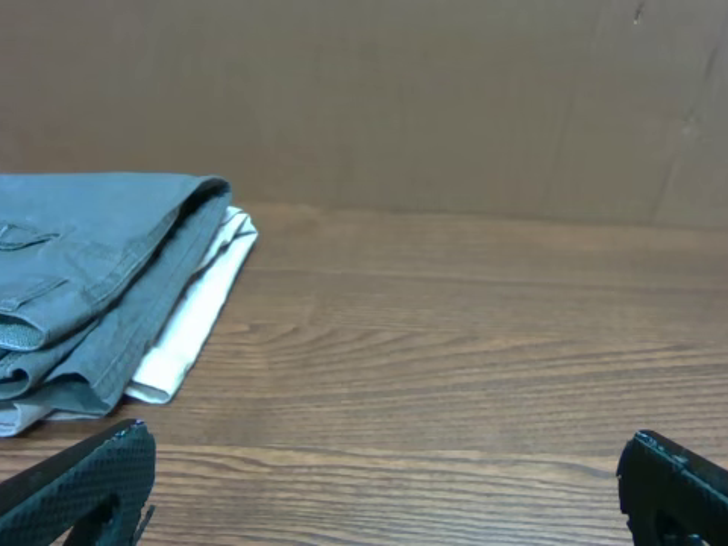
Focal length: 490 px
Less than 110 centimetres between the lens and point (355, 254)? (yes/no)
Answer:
yes
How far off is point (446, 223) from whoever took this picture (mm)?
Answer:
approximately 591 millimetres
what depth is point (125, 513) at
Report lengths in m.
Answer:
approximately 0.088 metres
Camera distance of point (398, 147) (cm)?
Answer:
approximately 57.8 centimetres
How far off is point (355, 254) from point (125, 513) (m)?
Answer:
approximately 0.433 metres
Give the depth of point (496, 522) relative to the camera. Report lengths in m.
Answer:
approximately 0.260 metres
